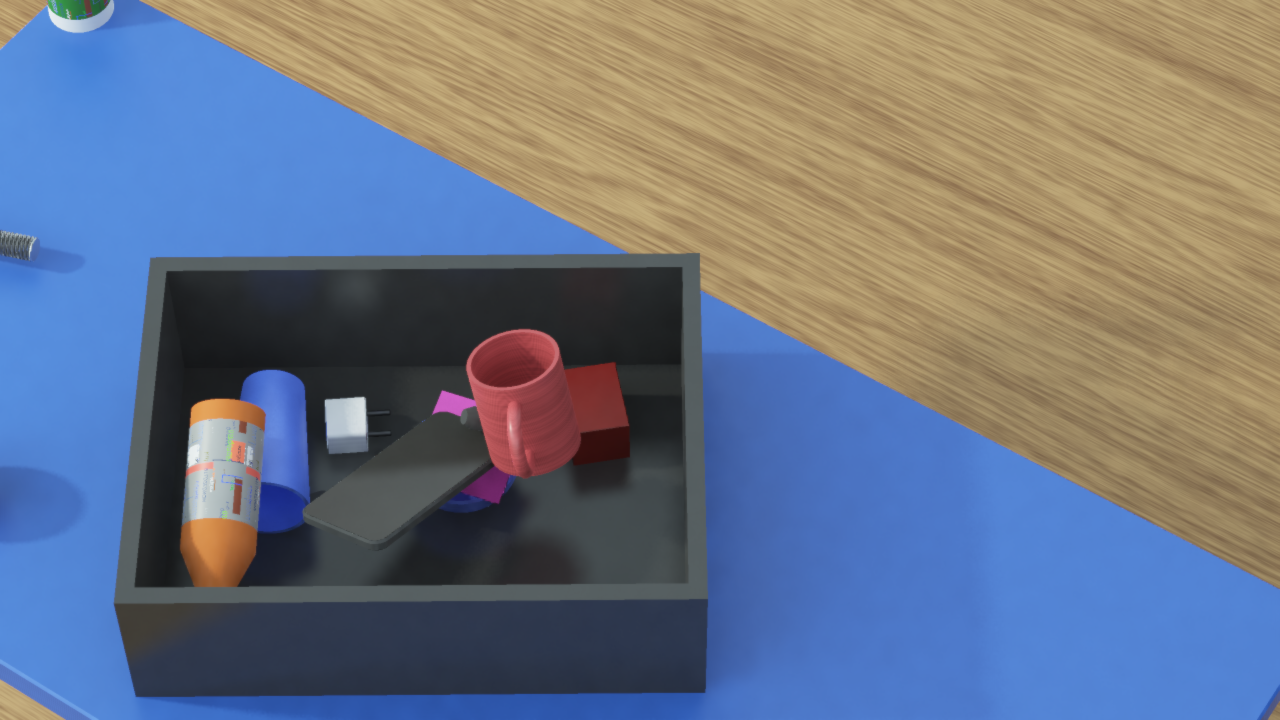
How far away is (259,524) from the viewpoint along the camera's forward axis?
239.9 cm

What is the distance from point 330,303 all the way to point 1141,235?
1270mm

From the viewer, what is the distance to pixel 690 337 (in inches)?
92.96

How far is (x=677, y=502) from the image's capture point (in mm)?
2417

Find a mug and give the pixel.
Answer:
[524, 402]

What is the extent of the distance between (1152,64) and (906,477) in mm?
1285

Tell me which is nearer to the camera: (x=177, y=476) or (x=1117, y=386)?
(x=177, y=476)

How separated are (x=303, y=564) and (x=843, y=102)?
1337 mm

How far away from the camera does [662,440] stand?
2.451 m

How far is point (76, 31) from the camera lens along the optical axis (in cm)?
270.4

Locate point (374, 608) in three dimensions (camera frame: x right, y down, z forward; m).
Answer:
(-0.179, 0.168, 2.233)

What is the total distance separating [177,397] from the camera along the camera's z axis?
2.453m

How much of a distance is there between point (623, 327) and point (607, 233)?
1004 mm

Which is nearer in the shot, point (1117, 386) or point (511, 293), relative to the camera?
point (511, 293)

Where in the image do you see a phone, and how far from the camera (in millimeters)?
(403, 483), 2322 millimeters

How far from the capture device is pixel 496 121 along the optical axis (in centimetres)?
355.0

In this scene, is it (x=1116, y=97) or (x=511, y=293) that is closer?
(x=511, y=293)

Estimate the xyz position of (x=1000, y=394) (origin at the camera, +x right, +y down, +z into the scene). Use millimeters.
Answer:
(363, 35, 3327)

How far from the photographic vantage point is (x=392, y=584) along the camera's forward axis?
7.789 feet
